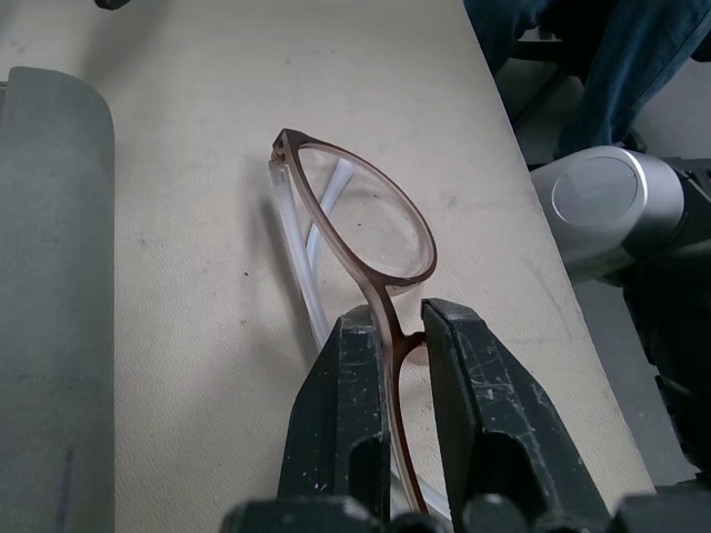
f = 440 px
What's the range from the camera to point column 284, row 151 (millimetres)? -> Approximately 134 millimetres.
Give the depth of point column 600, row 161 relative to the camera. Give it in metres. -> Approximately 0.287 metres.
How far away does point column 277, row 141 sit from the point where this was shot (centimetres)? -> Approximately 14.1 centimetres.
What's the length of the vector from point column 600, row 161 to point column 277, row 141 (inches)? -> Approximately 9.4 inches.
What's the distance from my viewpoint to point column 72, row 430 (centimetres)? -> Approximately 8.6 centimetres.
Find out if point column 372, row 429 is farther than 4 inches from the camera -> No.
